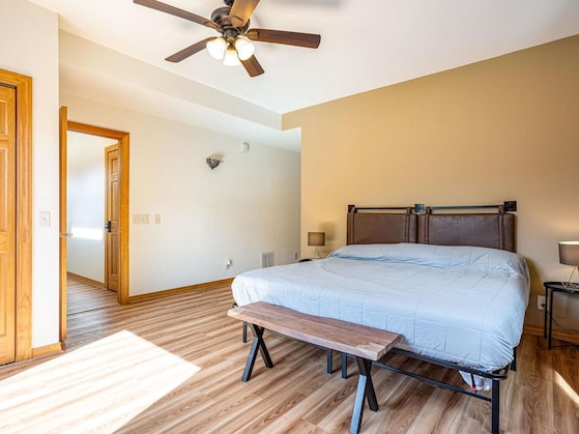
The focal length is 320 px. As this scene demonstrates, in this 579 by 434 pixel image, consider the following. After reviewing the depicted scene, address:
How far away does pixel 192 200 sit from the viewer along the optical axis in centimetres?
483

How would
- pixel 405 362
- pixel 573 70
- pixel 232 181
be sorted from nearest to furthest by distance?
pixel 405 362 → pixel 573 70 → pixel 232 181

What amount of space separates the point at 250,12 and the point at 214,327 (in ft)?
9.00

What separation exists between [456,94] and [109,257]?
5.19 meters

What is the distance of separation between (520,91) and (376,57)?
1.47 m

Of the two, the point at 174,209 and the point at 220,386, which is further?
the point at 174,209

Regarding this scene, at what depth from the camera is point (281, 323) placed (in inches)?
79.7

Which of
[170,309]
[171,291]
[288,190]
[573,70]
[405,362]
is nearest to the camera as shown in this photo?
[405,362]

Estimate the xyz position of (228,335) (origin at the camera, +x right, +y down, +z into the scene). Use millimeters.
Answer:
(-580, 1117, 3017)

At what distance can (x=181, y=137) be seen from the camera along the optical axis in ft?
15.4

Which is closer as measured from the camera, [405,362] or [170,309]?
[405,362]

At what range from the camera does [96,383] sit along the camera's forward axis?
6.96ft

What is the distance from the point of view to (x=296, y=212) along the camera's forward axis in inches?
264

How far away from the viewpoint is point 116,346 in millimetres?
2738

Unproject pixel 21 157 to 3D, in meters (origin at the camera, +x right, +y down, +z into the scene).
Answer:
(-2.03, -0.45, 2.39)

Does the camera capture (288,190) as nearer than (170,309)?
No

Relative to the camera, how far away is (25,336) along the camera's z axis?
7.90ft

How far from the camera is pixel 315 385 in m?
2.14

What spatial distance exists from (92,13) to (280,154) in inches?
156

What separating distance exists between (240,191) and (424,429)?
443 cm

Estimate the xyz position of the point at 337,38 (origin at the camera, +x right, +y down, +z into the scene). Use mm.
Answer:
(435, -1634, 2948)

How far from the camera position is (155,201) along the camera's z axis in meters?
4.41

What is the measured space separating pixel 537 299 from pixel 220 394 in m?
3.07
